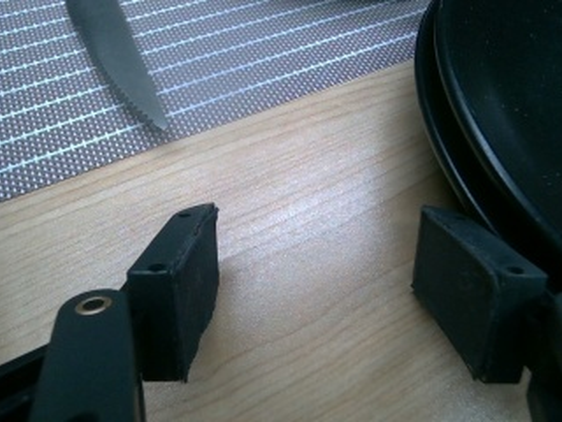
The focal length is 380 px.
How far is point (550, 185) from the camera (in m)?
0.10
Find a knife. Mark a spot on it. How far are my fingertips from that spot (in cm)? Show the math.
Where the fingertips would meet: pixel (314, 237), depth ≈ 11.4 cm
Knife: pixel (115, 53), depth ≈ 14.8 cm
Forward = object depth - fingertip depth = 14.8 - 11.4 = 3.4 cm
Right of the fingertips ≈ -7.5 cm
Down from the fingertips ≈ -6.9 cm
Distance = √(forward² + right² + down²) = √(3.4² + (-7.5)² + (-6.9)²) = 10.7 cm
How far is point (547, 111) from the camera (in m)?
0.12
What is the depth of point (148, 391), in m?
0.09
